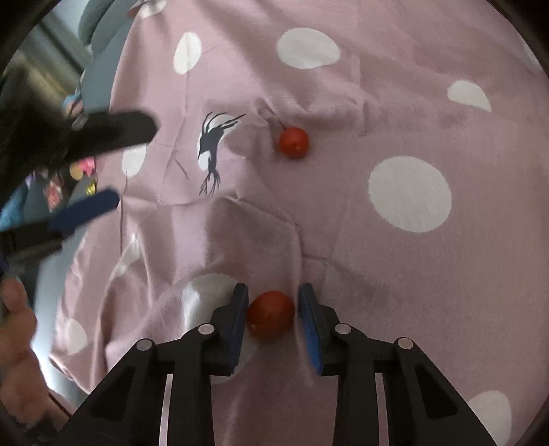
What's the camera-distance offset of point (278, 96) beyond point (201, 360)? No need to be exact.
About 0.10 m.

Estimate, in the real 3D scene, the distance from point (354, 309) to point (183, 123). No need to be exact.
Around 0.29 m.

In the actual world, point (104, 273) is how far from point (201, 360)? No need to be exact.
0.27 m

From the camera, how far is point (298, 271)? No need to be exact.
Roughly 0.13 m.

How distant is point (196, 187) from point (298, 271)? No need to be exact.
About 0.14 m apart.

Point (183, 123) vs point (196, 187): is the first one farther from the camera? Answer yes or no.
yes

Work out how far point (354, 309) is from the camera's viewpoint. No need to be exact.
It's about 0.11 m away.

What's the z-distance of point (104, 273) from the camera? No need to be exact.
The camera is 0.22 m from point (104, 273).

